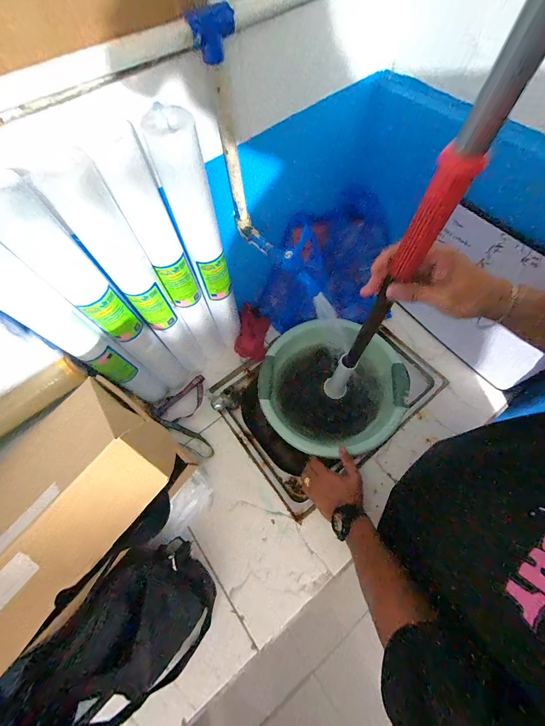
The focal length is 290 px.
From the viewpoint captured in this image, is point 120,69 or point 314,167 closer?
point 120,69

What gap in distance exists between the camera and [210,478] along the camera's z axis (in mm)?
625

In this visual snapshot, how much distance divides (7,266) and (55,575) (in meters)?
0.338

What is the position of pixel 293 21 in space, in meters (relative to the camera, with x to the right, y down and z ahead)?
(0.028, -0.447, 0.373)

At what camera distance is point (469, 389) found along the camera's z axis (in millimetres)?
675

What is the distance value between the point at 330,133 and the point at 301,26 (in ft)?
0.538

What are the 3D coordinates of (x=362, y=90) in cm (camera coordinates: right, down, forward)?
(15.4, -46.8, 49.1)

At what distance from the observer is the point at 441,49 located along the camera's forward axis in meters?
0.453

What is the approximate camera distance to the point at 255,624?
52.9cm

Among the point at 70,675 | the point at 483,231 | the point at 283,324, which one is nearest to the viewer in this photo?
the point at 70,675

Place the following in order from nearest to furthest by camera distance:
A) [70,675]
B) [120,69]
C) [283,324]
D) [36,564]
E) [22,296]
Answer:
[36,564], [120,69], [22,296], [70,675], [283,324]

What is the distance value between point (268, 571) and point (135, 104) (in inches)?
30.37

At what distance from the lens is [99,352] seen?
493 millimetres

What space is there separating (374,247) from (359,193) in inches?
5.20

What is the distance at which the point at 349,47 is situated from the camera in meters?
0.512

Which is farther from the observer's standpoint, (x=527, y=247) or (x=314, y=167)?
(x=314, y=167)

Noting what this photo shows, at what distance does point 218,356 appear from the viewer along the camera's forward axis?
0.739 meters

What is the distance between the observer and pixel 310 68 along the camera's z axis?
1.465 feet

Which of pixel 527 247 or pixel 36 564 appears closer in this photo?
pixel 36 564

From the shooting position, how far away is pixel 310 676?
1.177 metres

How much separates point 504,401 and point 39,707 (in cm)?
95.4

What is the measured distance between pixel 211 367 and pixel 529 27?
71.8 cm

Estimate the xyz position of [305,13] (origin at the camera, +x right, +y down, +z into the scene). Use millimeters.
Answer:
(44, -461, 377)
